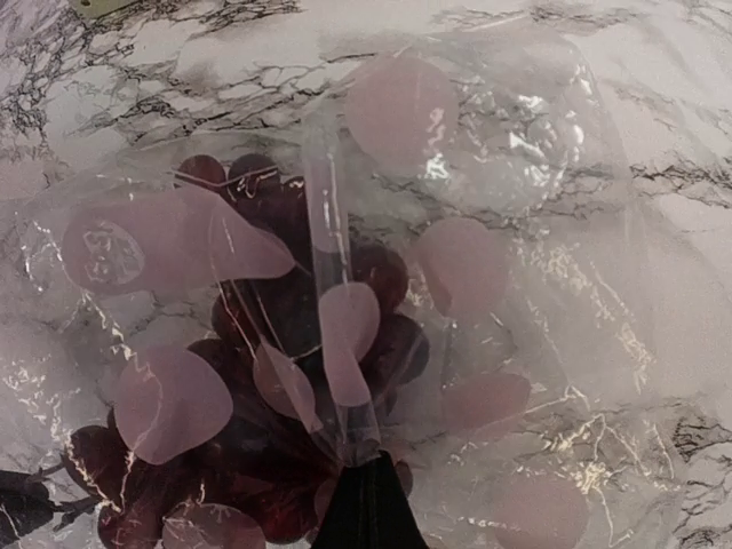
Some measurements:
Question: In this picture, how far from the camera is the point at (510, 507)? In cm, please.
Answer: 12.3 cm.

Question: The point at (570, 160) is how far from the camera? In cm, please.
Answer: 14.3 cm.

Question: distance camera the point at (565, 528)
In cm, please.
Answer: 11.7 cm.

Question: Determine the distance from the point at (39, 193) to the point at (565, 528). In cm, please.
Answer: 34.0 cm.

Question: Depth check: which is nearer the camera, the point at (39, 193) or the point at (573, 519)?
Answer: The point at (573, 519).

